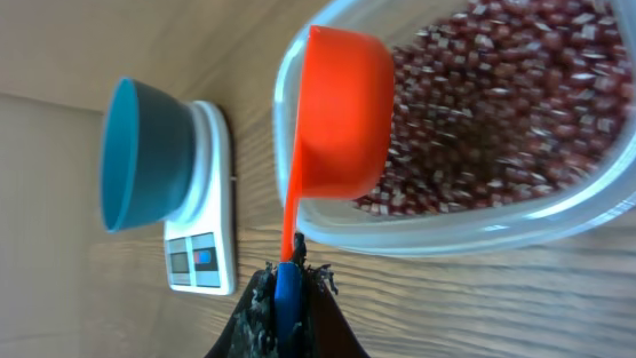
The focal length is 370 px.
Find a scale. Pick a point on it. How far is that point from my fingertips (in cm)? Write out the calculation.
Where the fingertips would meet: at (298, 291), depth ≈ 9.5 cm
Scale: at (199, 230), depth ≈ 40.0 cm
Ahead = object depth - fingertip depth = 40.0 - 9.5 = 30.5 cm
Right of the fingertips ≈ -10.7 cm
Down from the fingertips ≈ 4.7 cm
Distance = √(ahead² + right² + down²) = √(30.5² + (-10.7)² + 4.7²) = 32.7 cm
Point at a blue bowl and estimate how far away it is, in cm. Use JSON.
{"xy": [148, 152], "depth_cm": 34.1}
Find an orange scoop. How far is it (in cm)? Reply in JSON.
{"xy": [346, 84], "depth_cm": 10.9}
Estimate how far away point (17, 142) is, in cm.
98.1
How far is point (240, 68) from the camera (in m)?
0.416
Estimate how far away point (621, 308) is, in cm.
14.1
